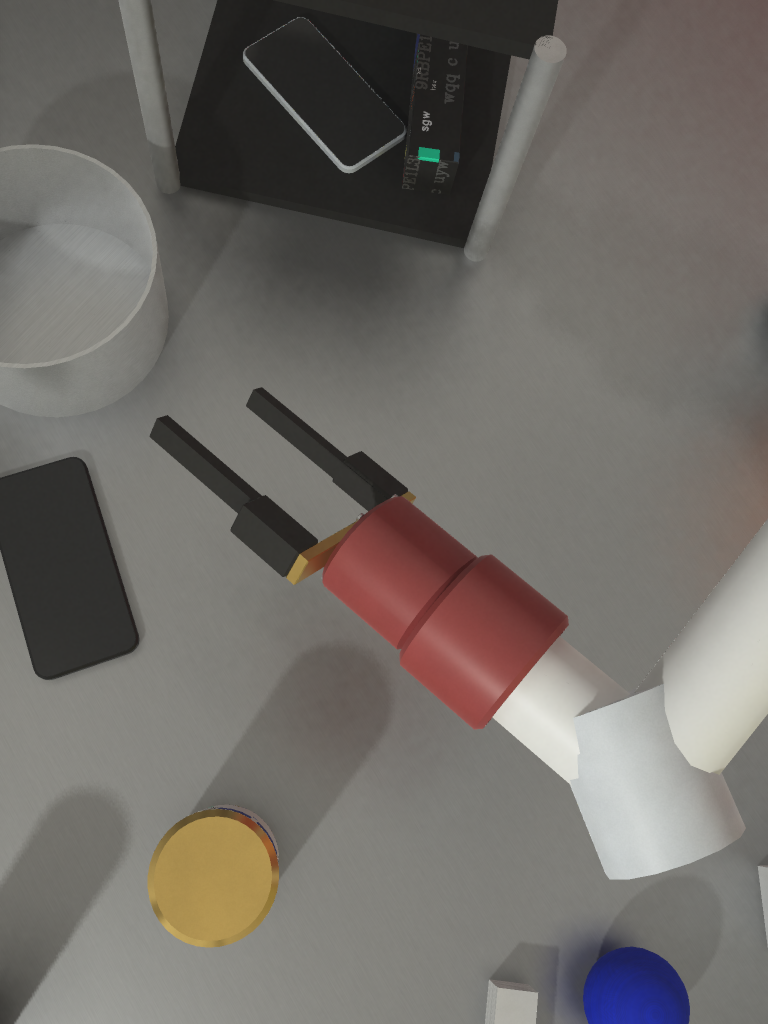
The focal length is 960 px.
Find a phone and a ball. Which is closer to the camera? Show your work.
Phone: pixel (63, 570), depth ≈ 67.9 cm
Ball: pixel (634, 990), depth ≈ 59.3 cm
Compare the depths: 59.3 < 67.9
Answer: ball
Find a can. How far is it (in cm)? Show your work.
Pixel: (214, 876)
Endpoints: (148, 876), (278, 876)
Span in the image = 278 - 148 = 130 px
True span ≈ 7.3 cm
Depth = focal length * true span / span in the image = 960 * 7.3 / 130 = 53.9 cm
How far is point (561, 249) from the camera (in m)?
0.802
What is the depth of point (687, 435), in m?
0.768
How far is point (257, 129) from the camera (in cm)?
78.8
